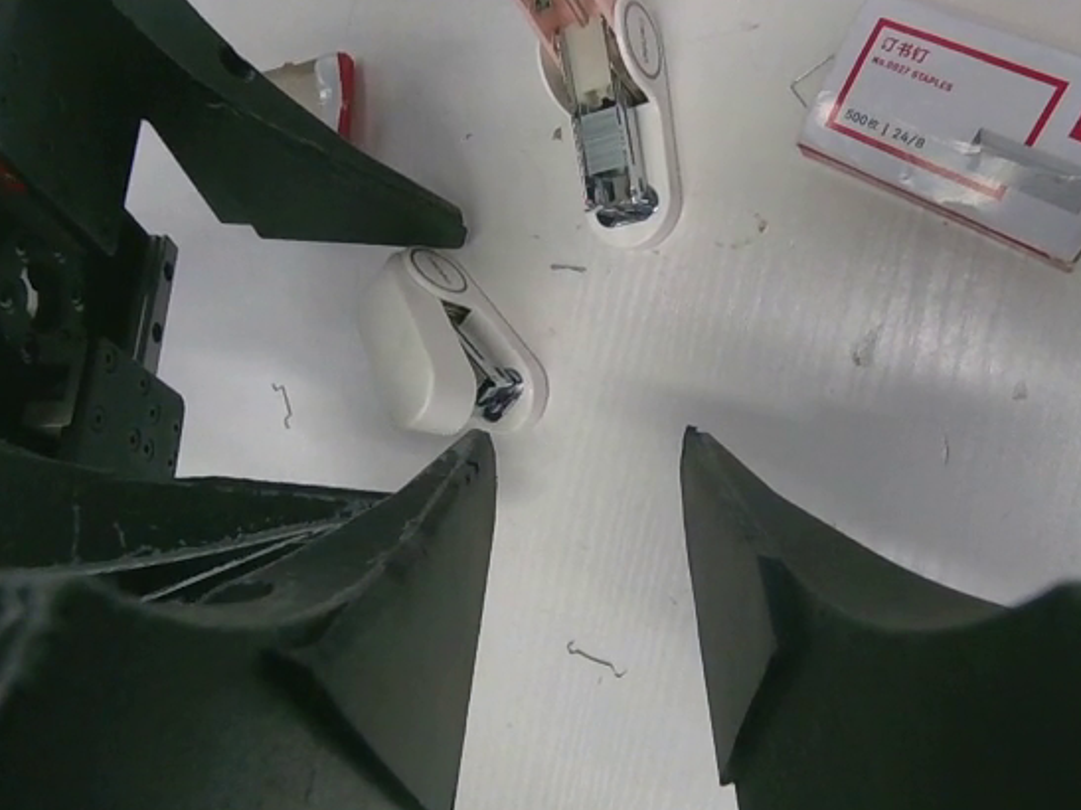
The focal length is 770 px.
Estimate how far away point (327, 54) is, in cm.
28.8
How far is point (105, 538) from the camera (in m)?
0.14
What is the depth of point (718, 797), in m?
0.21
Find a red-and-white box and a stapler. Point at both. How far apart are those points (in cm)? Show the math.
Red-and-white box: at (1012, 133), depth ≈ 16.3 cm
Stapler: at (603, 64), depth ≈ 20.6 cm
Gap across the image ≈ 9.2 cm
Depth gap = 20.6 - 16.3 = 4.3 cm
Total distance = √(gap across the image² + depth gap²) = √(9.2² + 4.3²) = 10.2 cm
